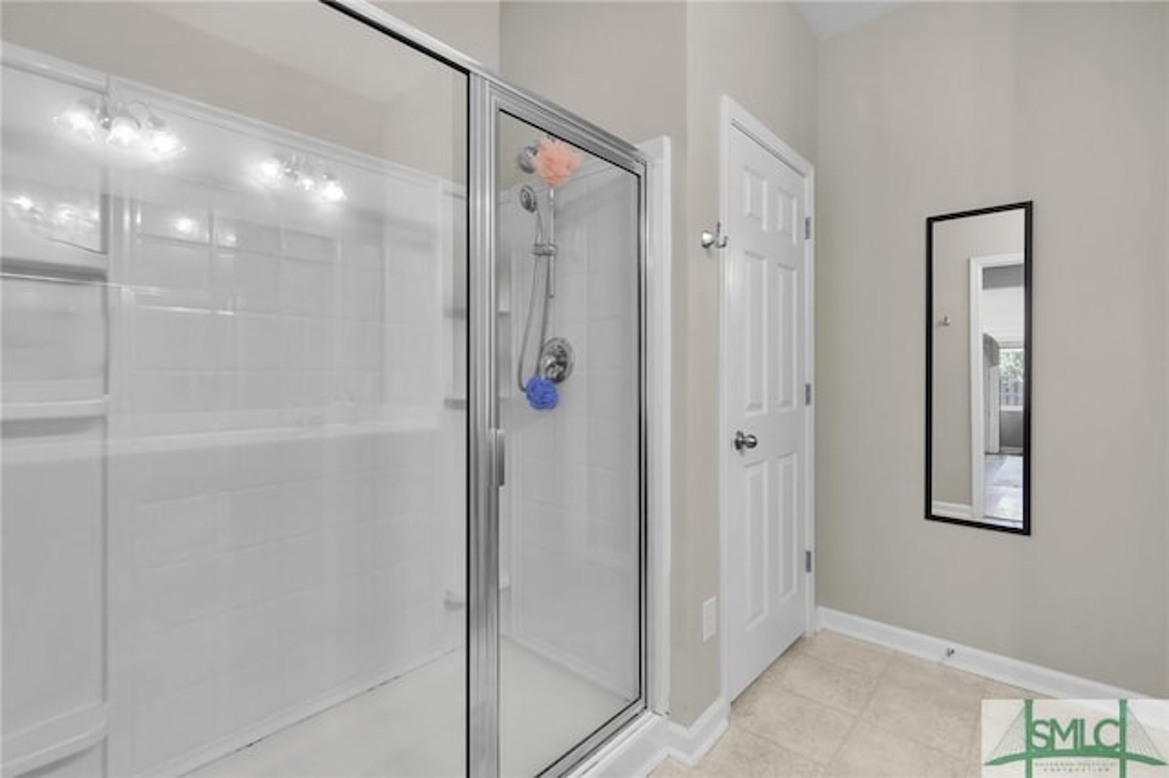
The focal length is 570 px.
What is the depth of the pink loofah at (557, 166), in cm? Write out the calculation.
Edges: (555, 139), (555, 187)
Physical size ≈ 12.5 cm
Size in the image = 187 - 139 = 48 px
Depth = focal length · physical size / size in the image = 570 · 12.5 / 48 = 148.4 cm
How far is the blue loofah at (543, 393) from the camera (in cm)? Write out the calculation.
Edges: (541, 376), (541, 411)
Physical size ≈ 9.4 cm
Size in the image = 411 - 376 = 35 px
Depth = focal length · physical size / size in the image = 570 · 9.4 / 35 = 153.1 cm
